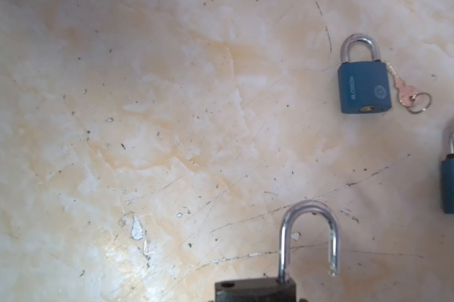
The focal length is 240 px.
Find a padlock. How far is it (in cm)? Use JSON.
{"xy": [363, 76], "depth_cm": 18.2}
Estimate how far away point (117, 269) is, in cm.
17.1
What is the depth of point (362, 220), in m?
0.181
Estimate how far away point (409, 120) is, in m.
0.193
